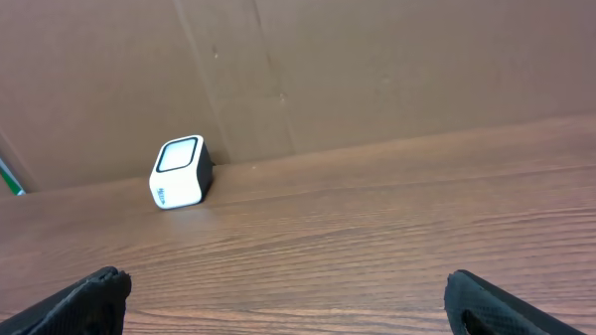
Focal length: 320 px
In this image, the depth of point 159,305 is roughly 36.2 cm.
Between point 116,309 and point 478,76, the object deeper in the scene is point 478,76.
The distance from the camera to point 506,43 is 50.0 cm.
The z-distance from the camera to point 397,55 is 53.8 cm.
